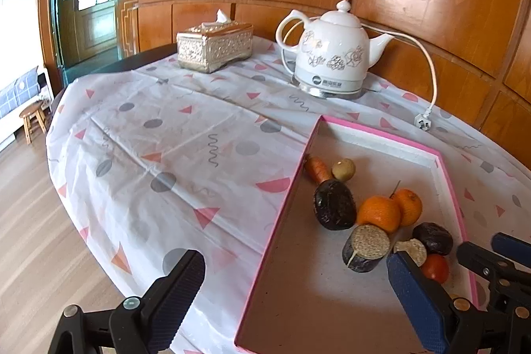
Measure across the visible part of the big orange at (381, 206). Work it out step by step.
Actual size ≈ 2.7 cm
Opposite edges: (376, 226), (384, 196)
Apparent size = √((384 - 376)² + (226 - 196)²) = 31 px
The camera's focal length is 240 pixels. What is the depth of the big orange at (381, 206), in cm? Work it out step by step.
Depth = focal length · actual size / apparent size = 240 · 2.7 / 31 = 20.9 cm
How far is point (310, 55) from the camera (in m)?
0.408
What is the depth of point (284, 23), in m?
0.416
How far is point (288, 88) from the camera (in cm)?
45.1
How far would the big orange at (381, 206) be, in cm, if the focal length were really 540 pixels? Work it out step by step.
Depth = focal length · actual size / apparent size = 540 · 2.7 / 31 = 47.0 cm
